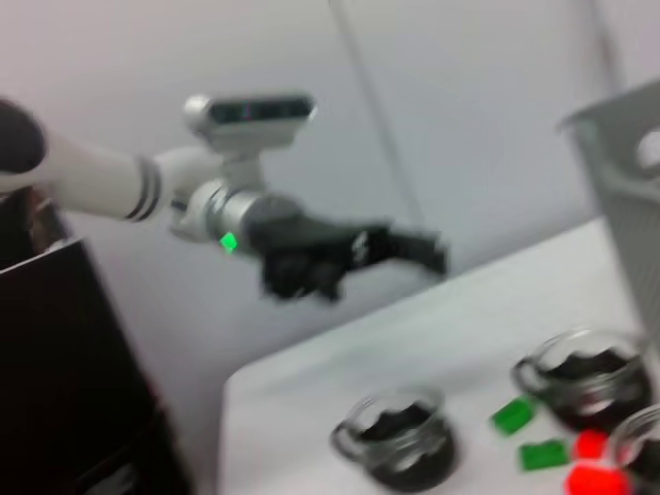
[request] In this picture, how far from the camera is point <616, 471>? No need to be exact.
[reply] Approximately 372 millimetres
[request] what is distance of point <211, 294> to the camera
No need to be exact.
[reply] Approximately 804 millimetres
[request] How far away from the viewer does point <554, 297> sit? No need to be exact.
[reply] Approximately 646 millimetres
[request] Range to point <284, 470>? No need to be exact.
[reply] Approximately 518 millimetres
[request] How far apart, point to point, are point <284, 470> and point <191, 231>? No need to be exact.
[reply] Approximately 216 millimetres
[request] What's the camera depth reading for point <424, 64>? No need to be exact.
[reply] Approximately 772 millimetres
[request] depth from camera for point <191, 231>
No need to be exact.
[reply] Approximately 541 millimetres
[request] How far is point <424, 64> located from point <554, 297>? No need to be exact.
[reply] Approximately 326 millimetres
